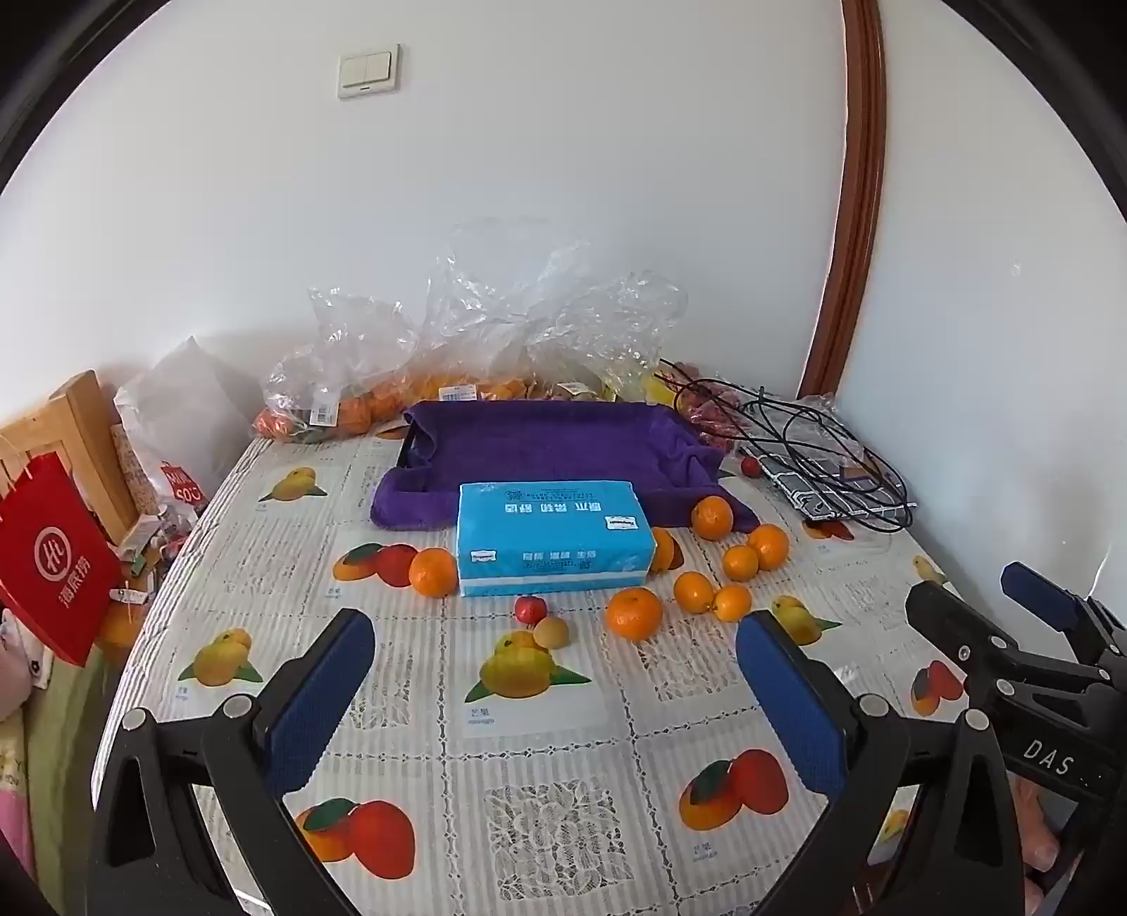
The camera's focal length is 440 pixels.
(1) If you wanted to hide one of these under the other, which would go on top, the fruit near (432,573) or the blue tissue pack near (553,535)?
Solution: the blue tissue pack
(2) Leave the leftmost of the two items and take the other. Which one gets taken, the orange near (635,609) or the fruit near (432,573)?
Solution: the orange
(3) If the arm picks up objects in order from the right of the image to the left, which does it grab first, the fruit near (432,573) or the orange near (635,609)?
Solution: the orange
